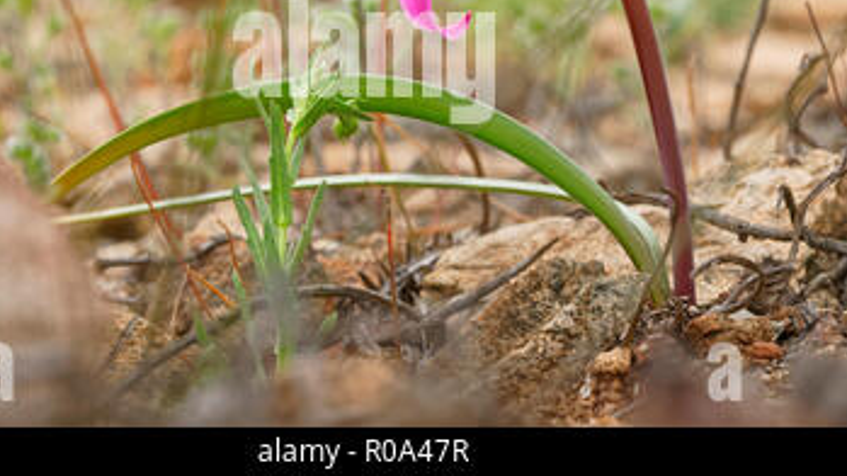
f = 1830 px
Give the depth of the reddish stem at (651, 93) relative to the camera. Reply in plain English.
I'd estimate 41.7 centimetres.

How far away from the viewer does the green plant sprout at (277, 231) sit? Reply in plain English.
39.3 centimetres or so.

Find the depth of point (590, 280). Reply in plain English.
Point (590, 280) sits about 43.2 centimetres away.

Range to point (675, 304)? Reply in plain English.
Depth: 41.0 centimetres.

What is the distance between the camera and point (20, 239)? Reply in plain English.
Depth: 35.4 centimetres.

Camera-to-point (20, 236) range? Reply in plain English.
Around 35.4 centimetres.

